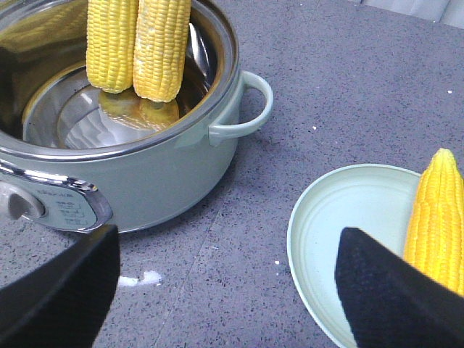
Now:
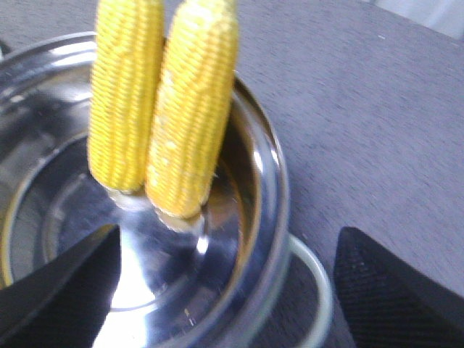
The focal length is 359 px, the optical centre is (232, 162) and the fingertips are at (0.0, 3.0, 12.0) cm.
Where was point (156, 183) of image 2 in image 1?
[142, 71]
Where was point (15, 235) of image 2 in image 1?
[29, 134]
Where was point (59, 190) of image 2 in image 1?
[62, 103]
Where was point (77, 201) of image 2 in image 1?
[78, 111]
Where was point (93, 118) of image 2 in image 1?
[91, 24]
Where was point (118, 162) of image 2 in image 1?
[112, 59]
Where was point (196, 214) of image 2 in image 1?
[173, 99]
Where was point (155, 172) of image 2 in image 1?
[141, 61]
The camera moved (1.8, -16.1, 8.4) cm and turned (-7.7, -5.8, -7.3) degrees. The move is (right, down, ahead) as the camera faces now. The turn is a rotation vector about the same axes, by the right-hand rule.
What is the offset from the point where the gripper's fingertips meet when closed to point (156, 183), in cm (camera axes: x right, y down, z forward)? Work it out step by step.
Same point in image 1: (142, 71)
Lens distortion: small
Corrected for the turn = (142, 71) rotated by (7.7, 5.8, 7.3) degrees = (192, 11)
Parallax in y = 11 - 183 = -172 px
Pixels from centre = 11 - 162 = -151 px
Depth = (focal length * move down - pixels from centre * move ahead) / parallax = (359 * (-16.1) - (-151) * 8.4) / (-172) = (-5779.9 - (-1268.4)) / (-172) = -4511.5 / (-172) = 26.2 cm
Right of the camera = (x - centre x) * depth / focal length = (156 - 232) * 26.2 / 359 = -5.5 cm
Down from the camera = (y - centre y) * depth / focal length = (183 - 162) * 26.2 / 359 = 1.5 cm
From the fingertips = (right, down, depth) - fingertips = (-5.5, 1.5, 26.2) - (0.0, 3.0, 12.0) = (-5.5, -1.5, 14.2) cm
Between the fingers? no
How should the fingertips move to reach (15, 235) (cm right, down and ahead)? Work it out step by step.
Same point in image 1: (29, 134)
Lens distortion: small
Corrected for the turn = (29, 134) rotated by (7.7, 5.8, 7.3) degrees = (78, 64)
Parallax in y = 64 - 235 = -171 px
Pixels from centre = 64 - 162 = -98 px
Depth = (focal length * move down - pixels from centre * move ahead) / parallax = (359 * (-16.1) - (-98) * 8.4) / (-171) = (-5779.9 - (-823.2)) / (-171) = -4956.7 / (-171) = 29.0 cm
Right of the camera: about -17.3 cm
Down from the camera: about 5.8 cm
From the fingertips = (right, down, depth) - fingertips = (-17.3, 5.8, 29.0) - (0.0, 3.0, 12.0) = (-17.3, 2.8, 17.0) cm
Between the fingers? no
